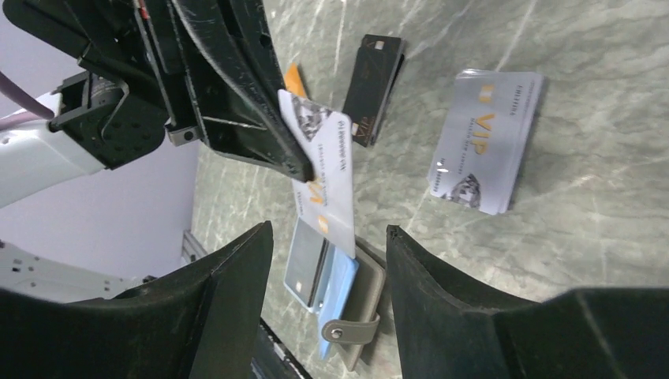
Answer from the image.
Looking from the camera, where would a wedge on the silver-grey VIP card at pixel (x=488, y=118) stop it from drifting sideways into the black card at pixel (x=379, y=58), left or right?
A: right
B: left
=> B
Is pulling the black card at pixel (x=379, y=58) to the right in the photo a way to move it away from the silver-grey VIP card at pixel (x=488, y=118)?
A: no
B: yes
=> A
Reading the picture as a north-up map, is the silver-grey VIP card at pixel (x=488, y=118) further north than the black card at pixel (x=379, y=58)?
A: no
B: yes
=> A
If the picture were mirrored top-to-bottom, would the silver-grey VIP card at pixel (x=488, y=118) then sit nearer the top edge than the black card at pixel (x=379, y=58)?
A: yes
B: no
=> A
